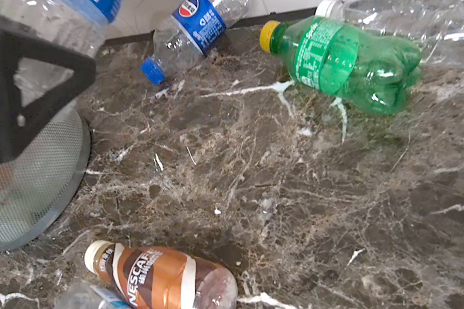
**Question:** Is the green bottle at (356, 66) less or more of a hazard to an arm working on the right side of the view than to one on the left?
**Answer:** More

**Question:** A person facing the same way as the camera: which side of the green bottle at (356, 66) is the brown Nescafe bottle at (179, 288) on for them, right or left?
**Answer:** Left

